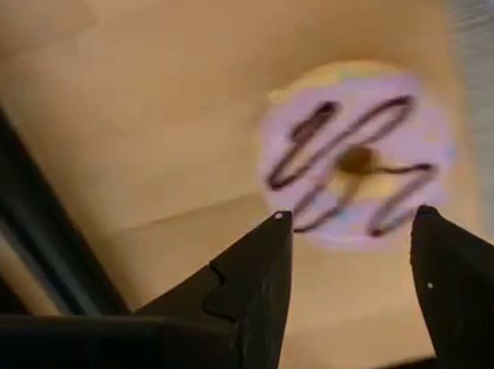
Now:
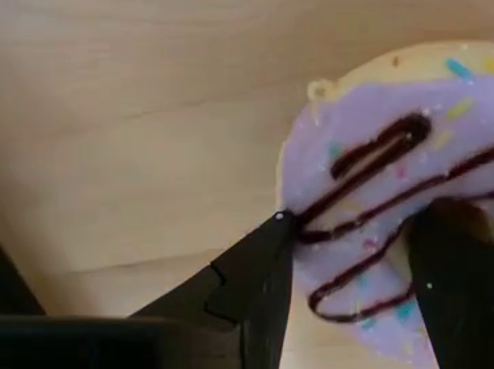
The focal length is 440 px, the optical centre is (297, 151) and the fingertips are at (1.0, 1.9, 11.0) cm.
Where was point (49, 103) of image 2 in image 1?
[106, 117]
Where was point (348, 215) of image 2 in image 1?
[302, 161]
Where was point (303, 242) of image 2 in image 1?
[277, 186]
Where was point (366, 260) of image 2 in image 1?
[315, 188]
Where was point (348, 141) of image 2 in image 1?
[295, 120]
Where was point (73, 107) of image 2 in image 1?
[121, 119]
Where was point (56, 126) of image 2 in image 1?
[112, 130]
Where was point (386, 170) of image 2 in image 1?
[317, 133]
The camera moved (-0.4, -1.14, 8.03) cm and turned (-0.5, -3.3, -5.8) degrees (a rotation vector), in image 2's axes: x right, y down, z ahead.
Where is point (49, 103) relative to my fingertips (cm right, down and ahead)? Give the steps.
Same point in image 1: (106, 117)
Lens distortion: small
Without the rotation = (106, 117) rotated by (0.5, 3.3, 5.8) degrees = (140, 96)
Parallax in x = 140 − 49 = 91 px
Pixels from centre = 140 − 297 = -157 px
Depth = (focal length × move right − pixels from centre × move ahead) / parallax = (440 × (-0.4) − (-157) × 8.03) / 91 = (-176 − (-1260.71)) / 91 = 1084.71 / 91 = 11.9 cm
Right of the camera = (x − centre x) × depth / focal length = (49 − 297) × 11.9 / 440 = -6.7 cm
Down from the camera = (y − centre y) × depth / focal length = (103 − 151) × 11.9 / 440 = -1.3 cm
From the fingertips = (right, down, depth) − fingertips = (-6.7, -1.3, 11.9) − (1.0, 1.9, 11.0) = (-7.7, -3.2, 0.9) cm
Would the fingertips close on that exact spot? no
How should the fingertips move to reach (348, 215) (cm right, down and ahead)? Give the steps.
Same point in image 1: (302, 161)
Lens distortion: small
Without the rotation = (302, 161) rotated by (0.5, 3.3, 5.8) degrees = (326, 159)
Parallax in y = 159 − 215 = -56 px
Pixels from centre = 159 − 151 = 8 px
Depth = (focal length × move down − pixels from centre × move ahead) / parallax = (440 × (-1.14) − 8 × 8.03) / (-56) = (-501.6 − 64.24) / (-56) = -565.84 / (-56) = 10.1 cm
Right of the camera = (x − centre x) × depth / focal length = (348 − 297) × 10.1 / 440 = 1.2 cm
Down from the camera = (y − centre y) × depth / focal length = (215 − 151) × 10.1 / 440 = 1.5 cm
From the fingertips = (right, down, depth) − fingertips = (1.2, 1.5, 10.1) − (1.0, 1.9, 11.0) = (0.2, -0.4, -0.9) cm
Would the fingertips close on that exact spot? yes
